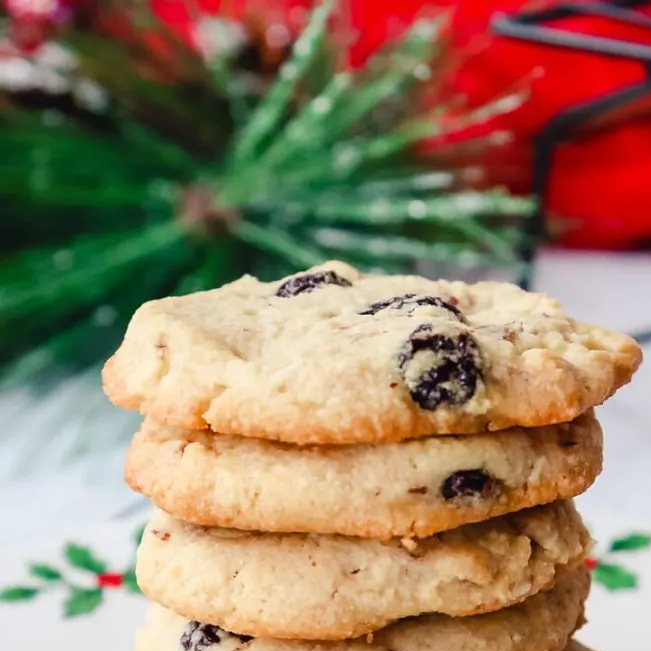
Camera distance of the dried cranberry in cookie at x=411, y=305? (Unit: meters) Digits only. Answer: 0.265
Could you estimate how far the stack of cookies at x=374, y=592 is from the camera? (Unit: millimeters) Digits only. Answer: 252
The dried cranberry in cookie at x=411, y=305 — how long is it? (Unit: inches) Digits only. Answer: 0.5
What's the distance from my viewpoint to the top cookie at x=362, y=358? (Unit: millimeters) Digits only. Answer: 249
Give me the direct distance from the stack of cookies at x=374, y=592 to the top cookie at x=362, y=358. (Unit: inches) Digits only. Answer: 1.1
